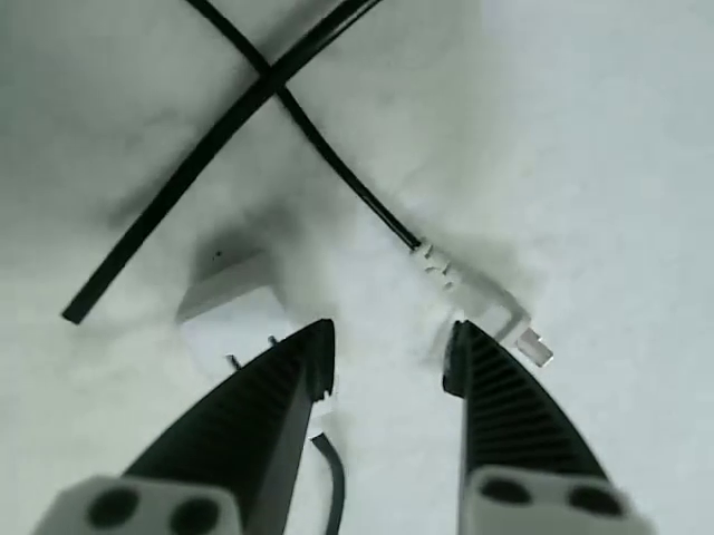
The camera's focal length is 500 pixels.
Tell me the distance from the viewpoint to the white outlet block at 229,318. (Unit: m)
0.130
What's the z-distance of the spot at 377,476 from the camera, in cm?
18.0
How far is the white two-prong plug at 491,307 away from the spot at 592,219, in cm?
4.4
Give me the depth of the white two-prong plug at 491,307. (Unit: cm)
14.7
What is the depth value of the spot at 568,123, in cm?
14.5
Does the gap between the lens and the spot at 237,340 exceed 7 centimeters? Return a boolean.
True
